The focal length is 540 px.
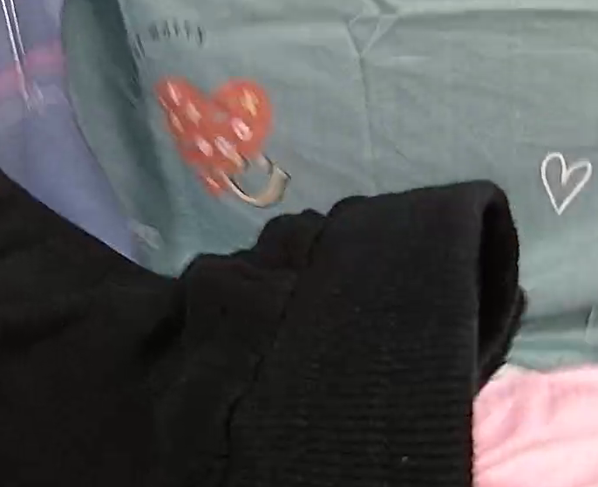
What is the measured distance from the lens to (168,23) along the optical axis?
49.5cm

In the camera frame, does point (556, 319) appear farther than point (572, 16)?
Yes

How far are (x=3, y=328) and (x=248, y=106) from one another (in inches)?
14.92

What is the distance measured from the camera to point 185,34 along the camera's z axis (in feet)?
1.617

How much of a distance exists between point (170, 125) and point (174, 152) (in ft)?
0.110

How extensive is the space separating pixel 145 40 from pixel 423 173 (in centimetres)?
31.2

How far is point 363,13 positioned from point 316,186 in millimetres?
167

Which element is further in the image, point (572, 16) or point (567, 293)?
point (567, 293)

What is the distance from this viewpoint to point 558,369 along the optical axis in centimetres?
39.7

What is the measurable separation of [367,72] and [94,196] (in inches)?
12.85

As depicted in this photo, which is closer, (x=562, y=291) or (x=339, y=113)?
(x=562, y=291)

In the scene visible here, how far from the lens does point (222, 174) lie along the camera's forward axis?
21.92 inches

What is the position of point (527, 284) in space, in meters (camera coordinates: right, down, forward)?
(0.193, 0.028, 0.425)

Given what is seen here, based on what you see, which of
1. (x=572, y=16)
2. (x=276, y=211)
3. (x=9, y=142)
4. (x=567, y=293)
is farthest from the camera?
(x=9, y=142)

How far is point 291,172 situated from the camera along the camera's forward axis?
509mm

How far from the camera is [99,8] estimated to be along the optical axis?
0.524 metres

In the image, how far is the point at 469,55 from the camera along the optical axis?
0.396 meters

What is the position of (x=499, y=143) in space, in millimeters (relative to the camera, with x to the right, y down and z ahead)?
(161, -85, 411)

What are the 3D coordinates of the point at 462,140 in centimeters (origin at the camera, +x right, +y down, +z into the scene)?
(13.3, -8.8, 42.3)

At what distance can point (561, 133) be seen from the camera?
385 mm

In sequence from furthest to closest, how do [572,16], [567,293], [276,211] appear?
[276,211] > [567,293] > [572,16]

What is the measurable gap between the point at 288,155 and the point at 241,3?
0.497ft

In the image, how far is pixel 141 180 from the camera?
62.6cm
